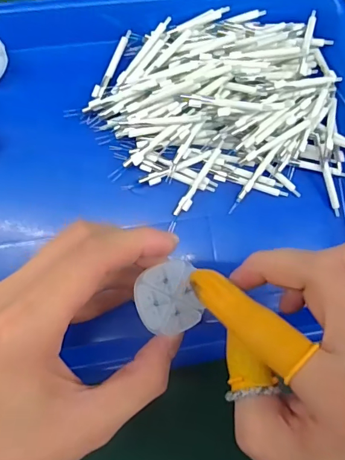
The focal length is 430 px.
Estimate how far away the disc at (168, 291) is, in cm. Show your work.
Edges: (170, 257), (169, 336)
Actual size ~ 3.9 cm
Apparent size = sqrt((170 - 169)**2 + (336 - 257)**2) = 79 px
Distance = focal length * actual size / apparent size = 430 * 3.9 / 79 = 21.2 cm
